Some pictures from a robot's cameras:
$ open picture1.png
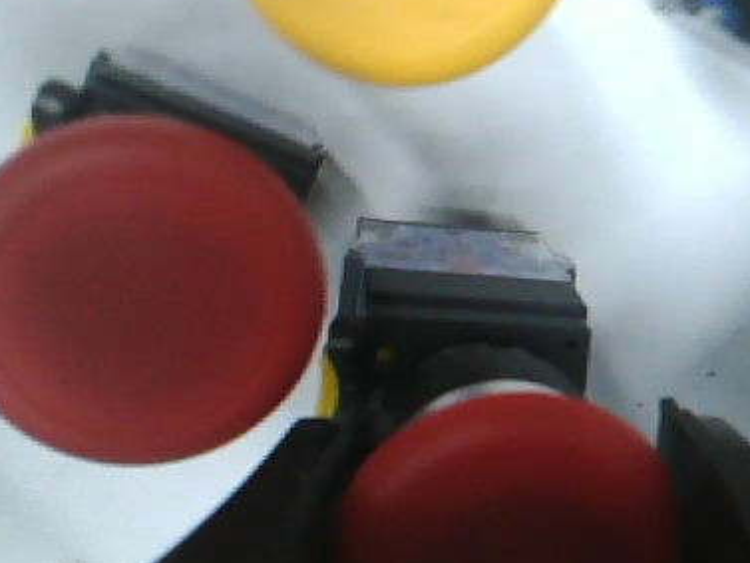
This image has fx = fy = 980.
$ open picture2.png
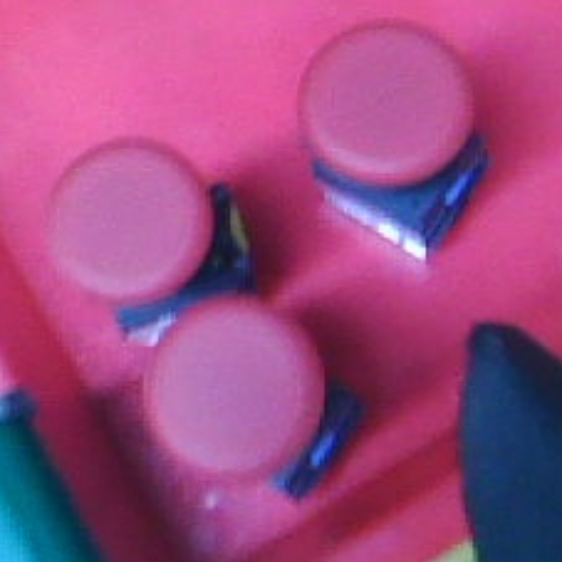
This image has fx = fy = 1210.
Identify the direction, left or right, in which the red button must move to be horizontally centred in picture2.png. Left
